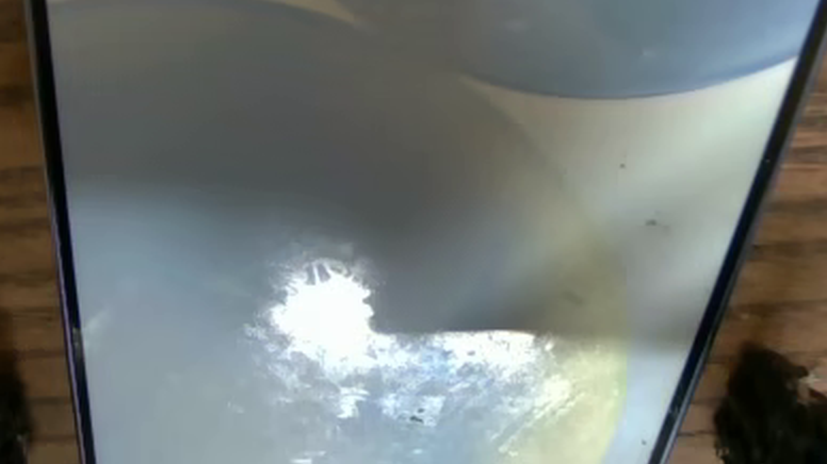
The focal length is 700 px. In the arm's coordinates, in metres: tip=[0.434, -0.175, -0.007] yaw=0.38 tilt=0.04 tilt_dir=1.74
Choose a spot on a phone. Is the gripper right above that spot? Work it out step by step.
Phone: pixel (427, 45)
Where the gripper would land: (349, 412)
Offset right in the picture ≈ 0.007 m
Offset up in the picture ≈ 0.053 m
Picture right, in the arm's axes = (cos(yaw), sin(yaw)) = (cos(0.38), sin(0.38)) = (0.929, 0.371)
Picture up, in the arm's axes = (-sin(yaw), cos(yaw)) = (-0.371, 0.929)
Move = offset right * picture right + offset up * picture up = 0.007 * (0.929, 0.371) + 0.053 * (-0.371, 0.929) = (-0.013, 0.052) m
Target = tip + move = (0.434, -0.175) + (-0.013, 0.052) = (0.421, -0.123) m
Distance to move = sqrt((-0.013)^2 + 0.052^2) = 0.054 m
Lined up (within 0.02 m)? 0.054 >= 0.02, so no
